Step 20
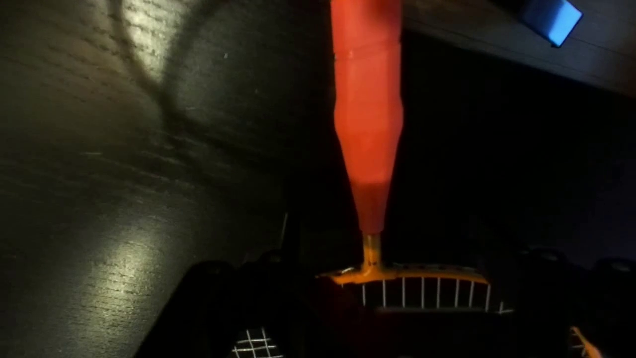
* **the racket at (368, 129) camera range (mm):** 135
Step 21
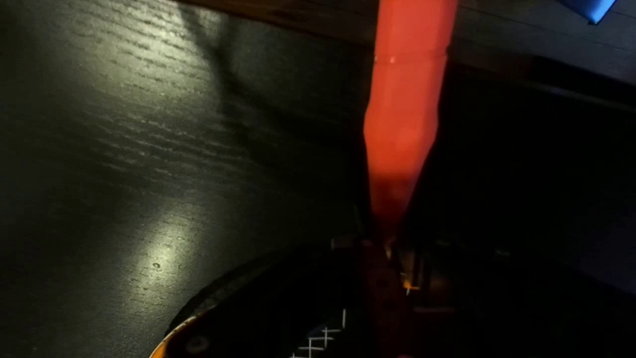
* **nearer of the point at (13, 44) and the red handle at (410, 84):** red handle at (410, 84)
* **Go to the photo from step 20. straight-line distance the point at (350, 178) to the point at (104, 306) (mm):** 157
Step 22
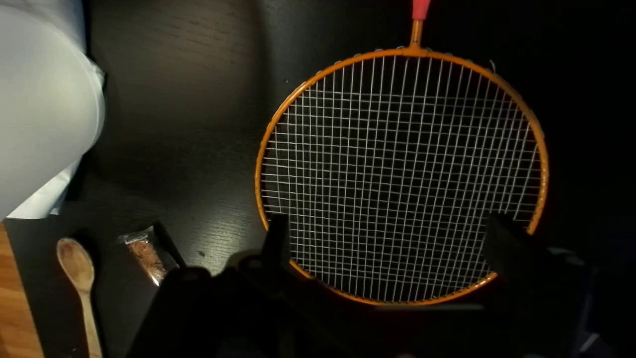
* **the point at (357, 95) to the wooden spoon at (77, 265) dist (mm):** 414
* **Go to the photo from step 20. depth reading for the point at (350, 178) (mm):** 148
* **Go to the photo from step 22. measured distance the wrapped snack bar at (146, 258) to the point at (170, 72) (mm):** 224
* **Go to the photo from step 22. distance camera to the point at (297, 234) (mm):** 423
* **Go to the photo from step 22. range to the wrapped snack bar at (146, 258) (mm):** 441
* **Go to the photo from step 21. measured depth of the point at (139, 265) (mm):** 203
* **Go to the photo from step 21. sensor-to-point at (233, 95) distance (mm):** 156
